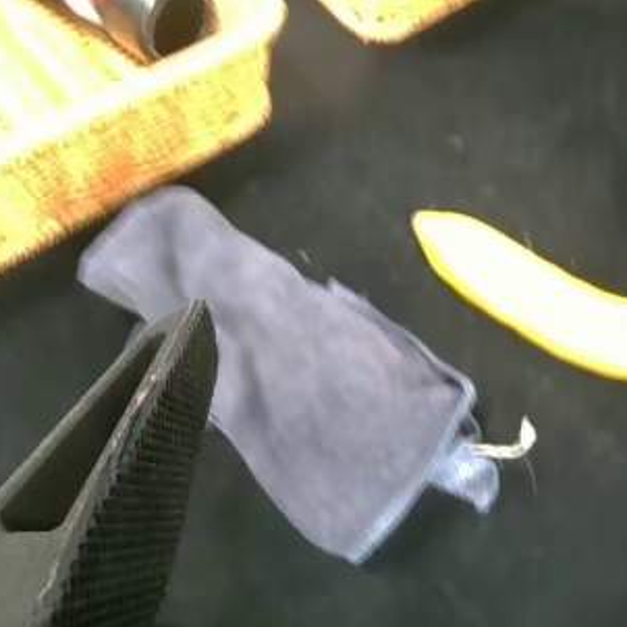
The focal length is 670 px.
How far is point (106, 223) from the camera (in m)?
0.314
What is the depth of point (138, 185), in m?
0.319
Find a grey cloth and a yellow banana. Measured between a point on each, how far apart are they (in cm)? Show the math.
Grey cloth: pixel (341, 410), depth ≈ 25.8 cm
Yellow banana: pixel (613, 335), depth ≈ 32.4 cm
Difference across the image ≈ 12.8 cm
Depth difference = 32.4 - 25.8 = 6.6 cm
Distance = √(difference across the image² + depth difference²) = √(12.8² + 6.6²) = 14.4 cm
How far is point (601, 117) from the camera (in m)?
0.429
